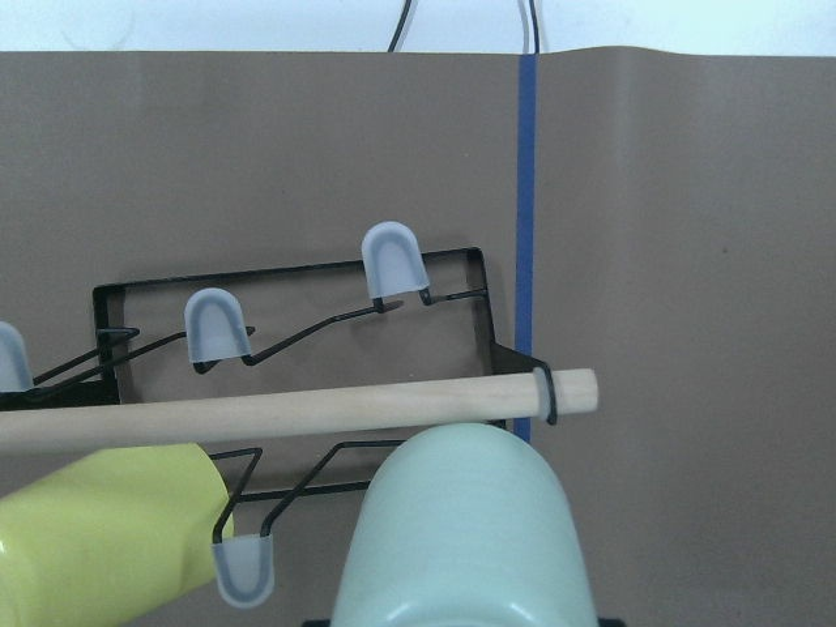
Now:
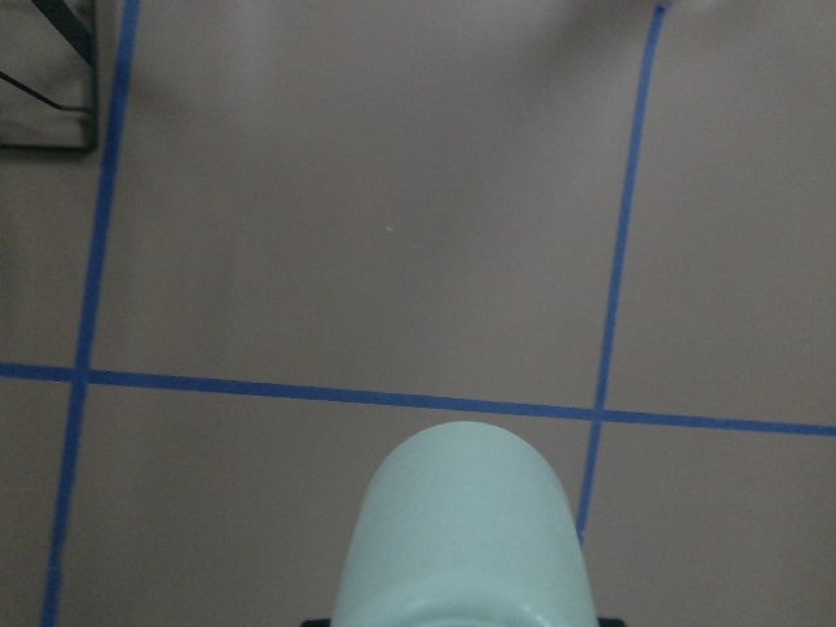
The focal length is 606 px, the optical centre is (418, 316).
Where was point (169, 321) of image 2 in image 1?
out of view
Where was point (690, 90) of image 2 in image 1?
out of view
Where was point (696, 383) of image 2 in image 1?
out of view
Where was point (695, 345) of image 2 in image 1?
out of view
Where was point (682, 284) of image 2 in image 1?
out of view
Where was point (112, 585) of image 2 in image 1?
out of view
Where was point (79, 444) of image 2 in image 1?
out of view
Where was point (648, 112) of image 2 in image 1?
out of view
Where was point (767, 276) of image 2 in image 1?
out of view
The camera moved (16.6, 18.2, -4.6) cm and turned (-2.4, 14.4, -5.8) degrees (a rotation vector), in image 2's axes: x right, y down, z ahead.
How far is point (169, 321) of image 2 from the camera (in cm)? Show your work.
Same point in image 1: out of view, so can't triangulate
Depth ≈ 43.2 cm
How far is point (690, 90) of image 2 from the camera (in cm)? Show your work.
Same point in image 1: out of view, so can't triangulate
Depth ≈ 51.8 cm
